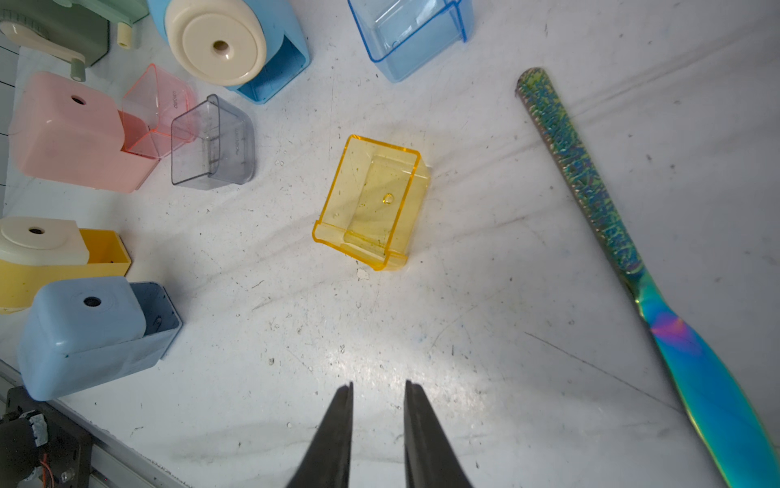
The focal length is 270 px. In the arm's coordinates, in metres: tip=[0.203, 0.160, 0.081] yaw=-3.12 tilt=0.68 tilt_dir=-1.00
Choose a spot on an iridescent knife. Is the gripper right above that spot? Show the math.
Iridescent knife: pixel (591, 190)
Spot straight below the gripper: (427, 349)
Gap right in the picture ~ 0.081 m
Gap up in the picture ~ 0.078 m
Picture right, in the arm's axes = (cos(yaw), sin(yaw)) = (cos(-3.12), sin(-3.12)) = (-1.000, -0.022)
Picture up, in the arm's axes = (-sin(yaw), cos(yaw)) = (0.022, -1.000)
Move = gap right * picture right + gap up * picture up = 0.081 * (-1.000, -0.022) + 0.078 * (0.022, -1.000) = (-0.079, -0.080) m
Goal = tip + move = (0.203, 0.160) + (-0.079, -0.080) = (0.124, 0.080) m
Length of the move = sqrt((-0.079)**2 + (-0.080)**2) = 0.112 m
Lined up (within 0.02 m)? 0.112 >= 0.02, so no
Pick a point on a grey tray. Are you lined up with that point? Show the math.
Grey tray: pixel (215, 143)
Spot straight below the gripper: (427, 349)
Gap right in the picture ~ -0.149 m
Gap up in the picture ~ 0.128 m
Picture right, in the arm's axes = (cos(yaw), sin(yaw)) = (cos(-3.12), sin(-3.12)) = (-1.000, -0.022)
Picture up, in the arm's axes = (-sin(yaw), cos(yaw)) = (0.022, -1.000)
Move = gap right * picture right + gap up * picture up = -0.149 * (-1.000, -0.022) + 0.128 * (0.022, -1.000) = (0.152, -0.125) m
Goal = tip + move = (0.203, 0.160) + (0.152, -0.125) = (0.355, 0.035) m
Length of the move = sqrt(0.152**2 + (-0.125)**2) = 0.197 m
Lined up (within 0.02 m)? 0.197 >= 0.02, so no
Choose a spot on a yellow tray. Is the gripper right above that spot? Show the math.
Yellow tray: pixel (371, 202)
Spot straight below the gripper: (427, 349)
Gap right in the picture ~ -0.035 m
Gap up in the picture ~ 0.084 m
Picture right, in the arm's axes = (cos(yaw), sin(yaw)) = (cos(-3.12), sin(-3.12)) = (-1.000, -0.022)
Picture up, in the arm's axes = (-sin(yaw), cos(yaw)) = (0.022, -1.000)
Move = gap right * picture right + gap up * picture up = -0.035 * (-1.000, -0.022) + 0.084 * (0.022, -1.000) = (0.037, -0.083) m
Goal = tip + move = (0.203, 0.160) + (0.037, -0.083) = (0.240, 0.077) m
Length of the move = sqrt(0.037**2 + (-0.083)**2) = 0.091 m
Lined up (within 0.02 m)? 0.091 >= 0.02, so no
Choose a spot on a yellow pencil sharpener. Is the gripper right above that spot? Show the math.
Yellow pencil sharpener: pixel (55, 257)
Spot straight below the gripper: (427, 349)
Gap right in the picture ~ -0.293 m
Gap up in the picture ~ 0.050 m
Picture right, in the arm's axes = (cos(yaw), sin(yaw)) = (cos(-3.12), sin(-3.12)) = (-1.000, -0.022)
Picture up, in the arm's axes = (-sin(yaw), cos(yaw)) = (0.022, -1.000)
Move = gap right * picture right + gap up * picture up = -0.293 * (-1.000, -0.022) + 0.050 * (0.022, -1.000) = (0.294, -0.044) m
Goal = tip + move = (0.203, 0.160) + (0.294, -0.044) = (0.497, 0.116) m
Length of the move = sqrt(0.294**2 + (-0.044)**2) = 0.297 m
Lined up (within 0.02 m)? 0.297 >= 0.02, so no
